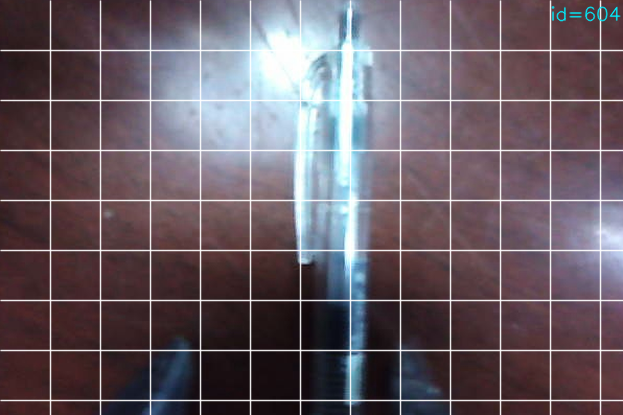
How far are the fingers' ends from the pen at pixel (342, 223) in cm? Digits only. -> 2.9
